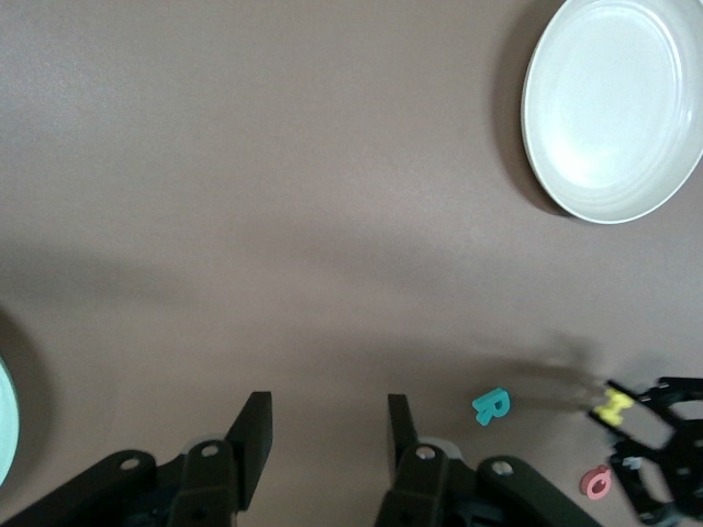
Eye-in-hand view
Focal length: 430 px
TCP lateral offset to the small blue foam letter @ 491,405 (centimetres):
14 to the right
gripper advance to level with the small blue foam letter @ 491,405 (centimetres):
23
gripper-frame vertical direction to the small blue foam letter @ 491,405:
down
